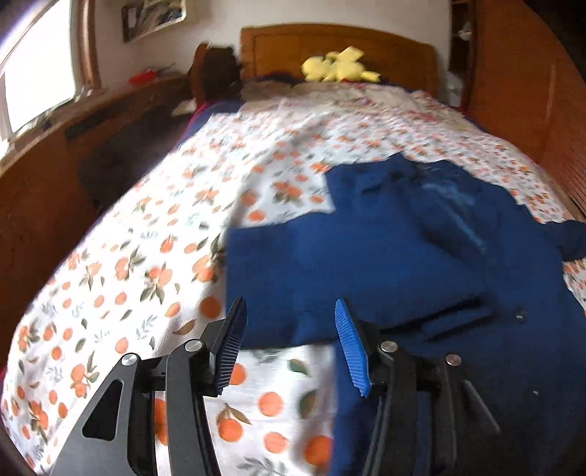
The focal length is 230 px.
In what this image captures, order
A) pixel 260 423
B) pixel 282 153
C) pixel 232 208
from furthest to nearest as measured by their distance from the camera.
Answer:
pixel 282 153
pixel 232 208
pixel 260 423

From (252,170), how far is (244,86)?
1.07 meters

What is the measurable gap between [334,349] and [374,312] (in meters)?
0.05

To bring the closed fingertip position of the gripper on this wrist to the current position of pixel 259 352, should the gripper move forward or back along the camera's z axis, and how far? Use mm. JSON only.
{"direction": "forward", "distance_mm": 42}

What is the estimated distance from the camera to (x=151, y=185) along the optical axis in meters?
0.40

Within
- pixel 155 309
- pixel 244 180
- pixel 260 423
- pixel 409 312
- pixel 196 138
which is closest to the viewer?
pixel 260 423

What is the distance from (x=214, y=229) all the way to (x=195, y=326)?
0.12 m

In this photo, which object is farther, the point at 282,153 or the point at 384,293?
the point at 282,153

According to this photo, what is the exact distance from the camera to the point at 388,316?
0.573 ft

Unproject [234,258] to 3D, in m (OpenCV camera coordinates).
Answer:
(-0.058, 0.012, 0.229)

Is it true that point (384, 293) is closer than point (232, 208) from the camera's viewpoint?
Yes

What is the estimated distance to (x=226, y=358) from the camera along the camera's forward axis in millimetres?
76

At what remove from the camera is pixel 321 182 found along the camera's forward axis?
356 millimetres

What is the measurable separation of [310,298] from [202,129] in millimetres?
715

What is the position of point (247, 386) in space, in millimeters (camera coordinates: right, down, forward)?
(-34, 110, 152)

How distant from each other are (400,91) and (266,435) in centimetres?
155.0

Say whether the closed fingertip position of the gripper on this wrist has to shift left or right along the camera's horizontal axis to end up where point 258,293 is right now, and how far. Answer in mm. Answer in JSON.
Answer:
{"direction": "left", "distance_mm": 30}

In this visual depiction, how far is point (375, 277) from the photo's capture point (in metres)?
0.20

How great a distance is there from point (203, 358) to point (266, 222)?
0.22 meters

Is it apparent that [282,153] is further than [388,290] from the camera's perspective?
Yes

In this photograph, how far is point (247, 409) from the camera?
139mm

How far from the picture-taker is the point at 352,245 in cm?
22.8

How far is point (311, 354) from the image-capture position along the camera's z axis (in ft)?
0.56

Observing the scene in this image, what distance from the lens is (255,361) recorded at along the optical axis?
16.7 centimetres

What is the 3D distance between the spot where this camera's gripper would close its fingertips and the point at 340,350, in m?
0.07

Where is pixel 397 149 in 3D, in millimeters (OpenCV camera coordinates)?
(263, -241, 479)

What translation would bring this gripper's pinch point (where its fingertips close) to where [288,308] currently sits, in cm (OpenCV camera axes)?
(-0.2, 1.9, 6.1)
